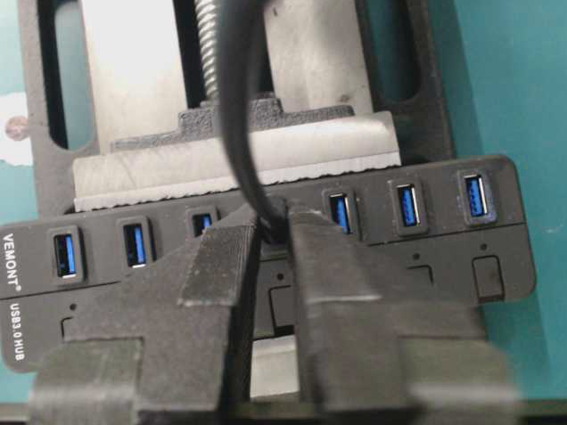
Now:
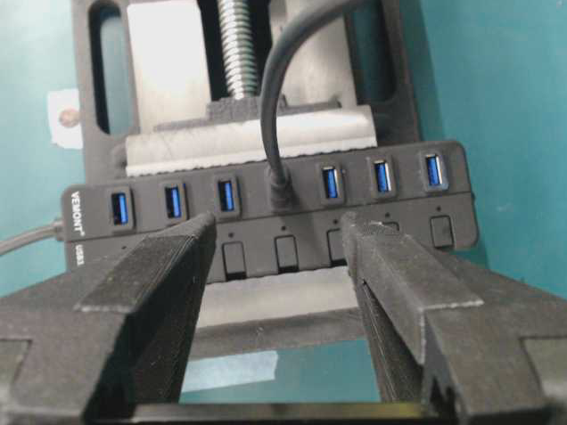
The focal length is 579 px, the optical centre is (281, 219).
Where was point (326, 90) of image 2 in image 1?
[333, 91]
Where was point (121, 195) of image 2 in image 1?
[67, 237]
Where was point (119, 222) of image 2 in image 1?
[66, 272]
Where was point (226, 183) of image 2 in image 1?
[205, 217]
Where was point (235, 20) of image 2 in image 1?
[214, 1]
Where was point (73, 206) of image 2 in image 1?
[6, 252]
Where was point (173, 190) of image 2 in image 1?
[135, 228]
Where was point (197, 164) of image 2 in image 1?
[166, 193]
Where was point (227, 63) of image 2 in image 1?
[206, 58]
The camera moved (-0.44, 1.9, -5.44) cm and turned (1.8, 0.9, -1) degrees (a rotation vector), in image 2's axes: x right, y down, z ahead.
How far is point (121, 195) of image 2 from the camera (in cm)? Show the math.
In image 1: (67, 237)
Lens distortion: small
With the camera's turn undone = (67, 237) rotated by (-1.8, -0.9, 1) degrees = (56, 252)
Disparity in x = 56 - 121 = -65 px
Pixels from centre = 56 - 281 = -225 px
Depth = (focal length * move right - pixels from centre * move ahead) / disparity = (579 * (-0.44) - (-225) * (-5.44)) / (-65) = (-254.76 - 1224) / (-65) = -1478.76 / (-65) = 22.8 cm
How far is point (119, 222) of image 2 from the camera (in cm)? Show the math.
In image 1: (66, 272)
Lens distortion: small
With the camera's turn undone = (66, 272) rotated by (-1.8, -0.9, 1) degrees = (54, 287)
Disparity in x = 54 - 119 = -65 px
Pixels from centre = 54 - 281 = -227 px
Depth = (focal length * move right - pixels from centre * move ahead) / disparity = (579 * (-0.44) - (-227) * (-5.44)) / (-65) = (-254.76 - 1234.88) / (-65) = -1489.64 / (-65) = 22.9 cm
